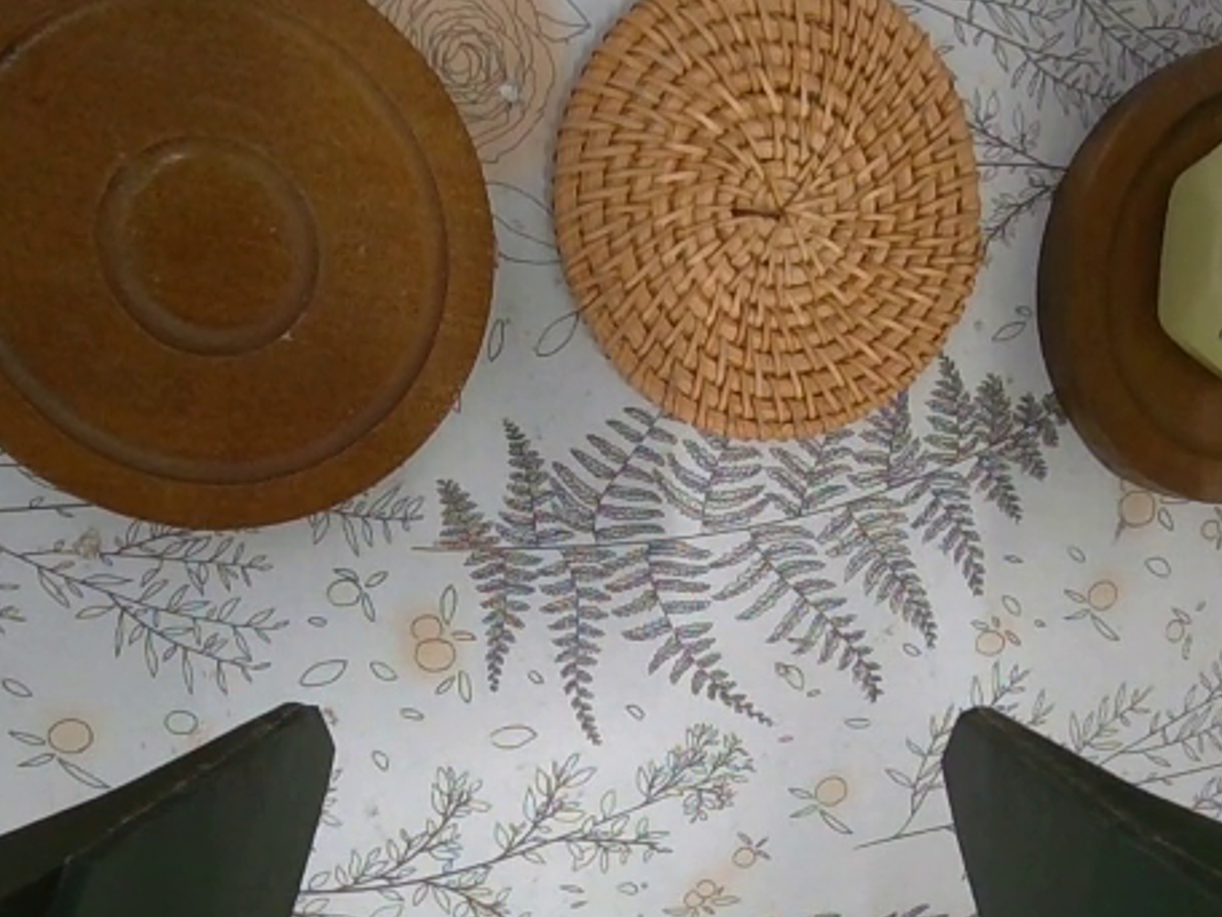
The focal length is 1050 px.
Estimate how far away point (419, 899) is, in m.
0.247
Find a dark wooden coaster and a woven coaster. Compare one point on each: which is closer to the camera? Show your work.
Dark wooden coaster: pixel (186, 223), depth: about 19.9 cm
Woven coaster: pixel (767, 191), depth: about 22.4 cm
Compare the depths: 19.9 < 22.4
Closer: dark wooden coaster
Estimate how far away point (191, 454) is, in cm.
20.5
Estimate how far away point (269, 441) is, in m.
0.208
